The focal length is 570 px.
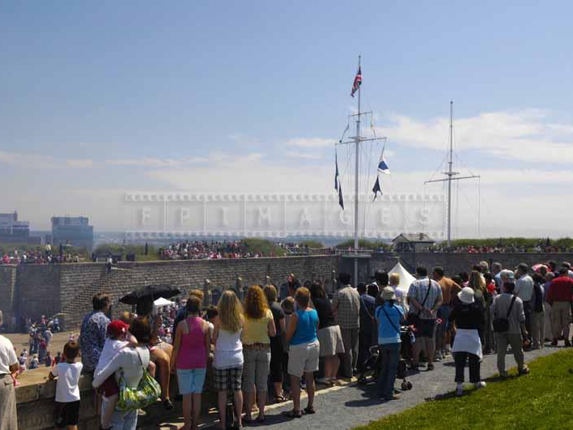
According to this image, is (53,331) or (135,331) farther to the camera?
(53,331)

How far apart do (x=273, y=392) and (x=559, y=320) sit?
23.7 feet

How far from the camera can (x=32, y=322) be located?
102ft

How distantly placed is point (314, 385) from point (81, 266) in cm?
2683

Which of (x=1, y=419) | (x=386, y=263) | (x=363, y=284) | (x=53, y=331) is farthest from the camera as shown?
(x=386, y=263)

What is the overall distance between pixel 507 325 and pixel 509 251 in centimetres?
4072

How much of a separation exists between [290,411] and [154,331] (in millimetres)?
2035

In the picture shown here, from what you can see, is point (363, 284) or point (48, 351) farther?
point (48, 351)

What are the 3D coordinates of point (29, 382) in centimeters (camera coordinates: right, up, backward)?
(-254, -166, -564)

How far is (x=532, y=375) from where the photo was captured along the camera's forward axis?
8789 millimetres

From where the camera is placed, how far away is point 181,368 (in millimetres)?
6414

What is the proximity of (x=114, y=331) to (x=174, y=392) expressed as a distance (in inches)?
71.2

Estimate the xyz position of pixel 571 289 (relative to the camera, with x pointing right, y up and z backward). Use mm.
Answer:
(6063, -1584, -12117)

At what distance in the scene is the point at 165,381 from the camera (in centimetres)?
663

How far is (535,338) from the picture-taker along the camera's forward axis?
37.6ft

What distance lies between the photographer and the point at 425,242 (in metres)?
53.2

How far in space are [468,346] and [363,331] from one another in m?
2.07

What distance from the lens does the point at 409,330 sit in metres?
9.30

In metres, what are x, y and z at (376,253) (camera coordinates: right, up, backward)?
(7.86, -3.39, -49.69)

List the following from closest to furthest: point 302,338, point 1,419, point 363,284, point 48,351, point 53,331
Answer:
point 1,419 → point 302,338 → point 363,284 → point 48,351 → point 53,331

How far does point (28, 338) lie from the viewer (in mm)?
29156

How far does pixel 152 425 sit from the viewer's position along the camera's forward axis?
6828 millimetres

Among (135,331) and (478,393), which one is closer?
(135,331)
